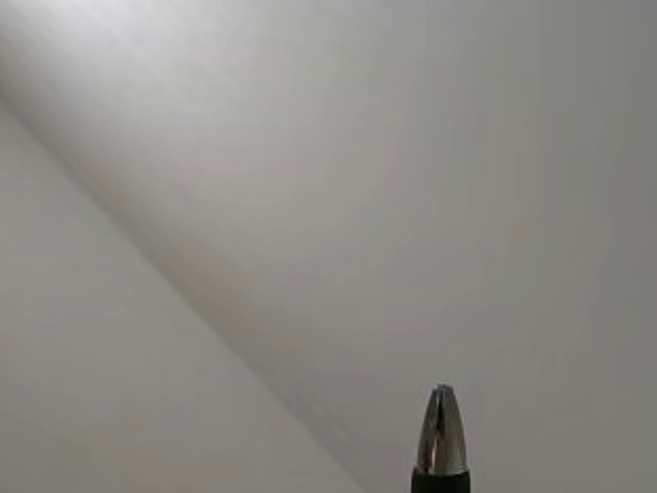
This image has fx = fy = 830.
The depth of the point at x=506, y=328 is 55.6 centimeters.
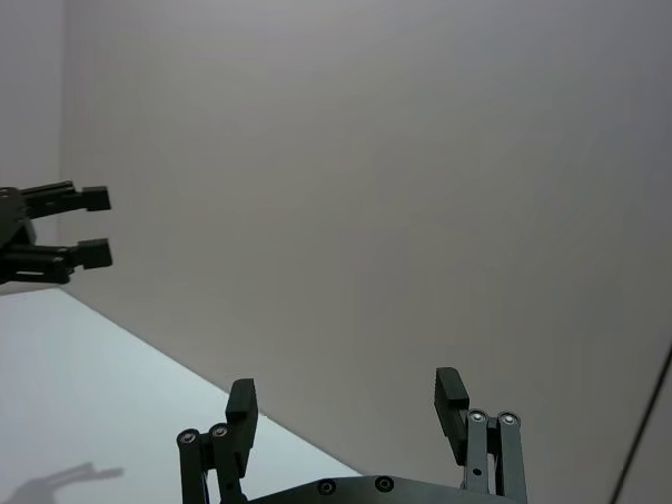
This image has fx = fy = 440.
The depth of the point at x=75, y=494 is 44.3 centimeters.
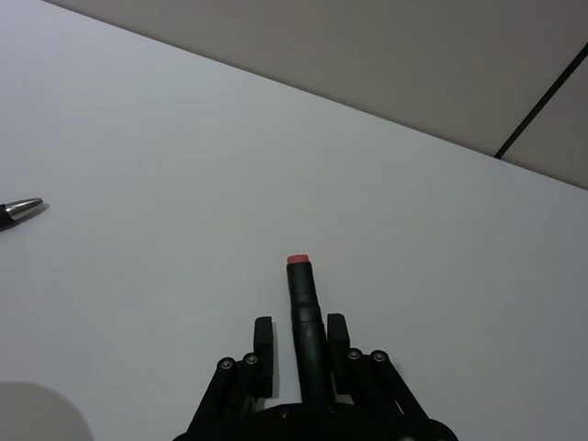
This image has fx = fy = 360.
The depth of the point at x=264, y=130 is 25.9 centimeters.
